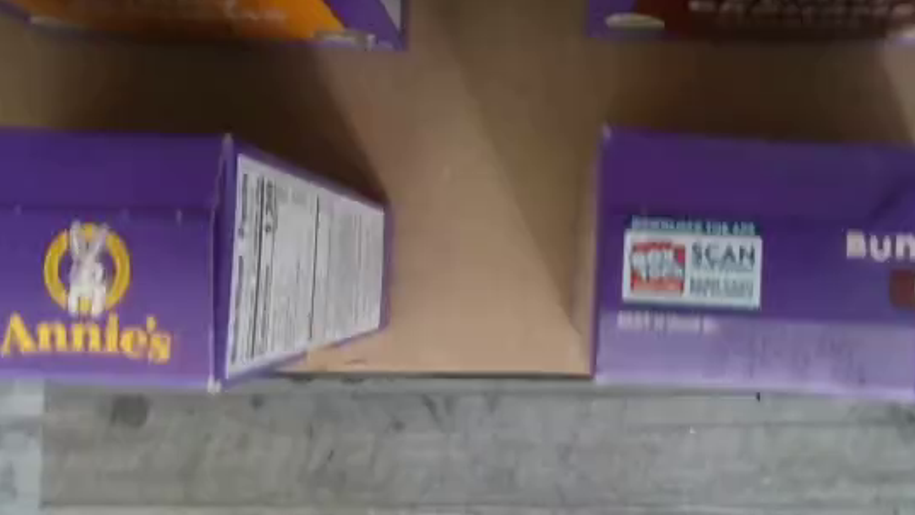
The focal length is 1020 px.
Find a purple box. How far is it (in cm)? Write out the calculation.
Position in the image: (137, 260)
Edge pixels: (172, 385), (180, 137)
Span in pixels = sqrt((180 - 172)^2 + (385 - 137)^2) = 248 px
Physical span: about 4.5 cm
Distance = focal length * physical span / span in pixels = 1020 * 4.5 / 248 = 18.5 cm
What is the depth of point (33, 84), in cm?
39.0
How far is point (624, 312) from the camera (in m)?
0.185
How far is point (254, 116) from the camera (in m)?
0.389
